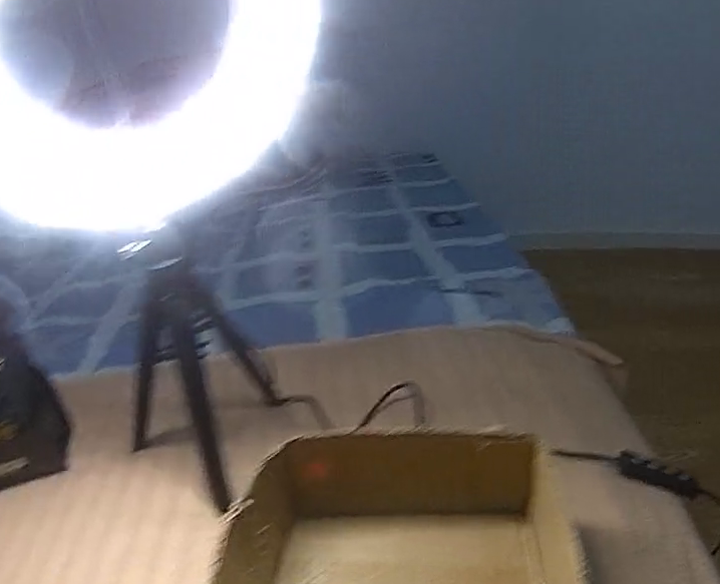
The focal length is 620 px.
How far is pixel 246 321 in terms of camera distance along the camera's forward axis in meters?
0.726

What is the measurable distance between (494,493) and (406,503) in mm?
58

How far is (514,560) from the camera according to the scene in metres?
0.334

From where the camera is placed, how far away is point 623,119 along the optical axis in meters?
1.647

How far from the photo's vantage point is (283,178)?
46.61 inches

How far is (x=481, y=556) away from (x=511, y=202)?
150.8 cm

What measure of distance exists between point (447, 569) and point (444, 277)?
0.500 meters

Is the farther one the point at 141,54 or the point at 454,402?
the point at 454,402

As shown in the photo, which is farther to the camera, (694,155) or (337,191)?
(694,155)

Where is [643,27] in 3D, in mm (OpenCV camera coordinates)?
(807, -800, 1531)

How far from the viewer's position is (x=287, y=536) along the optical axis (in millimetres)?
365

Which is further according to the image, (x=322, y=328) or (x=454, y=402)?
(x=322, y=328)

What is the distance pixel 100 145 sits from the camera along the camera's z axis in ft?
1.206

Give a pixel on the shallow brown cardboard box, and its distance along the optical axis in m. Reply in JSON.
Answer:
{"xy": [556, 515], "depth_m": 0.307}

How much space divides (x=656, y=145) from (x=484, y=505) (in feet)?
5.389

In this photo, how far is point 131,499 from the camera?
427 millimetres

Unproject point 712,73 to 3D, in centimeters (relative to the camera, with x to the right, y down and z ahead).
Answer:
(105.3, -71.8, 157.0)

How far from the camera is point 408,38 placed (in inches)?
61.25
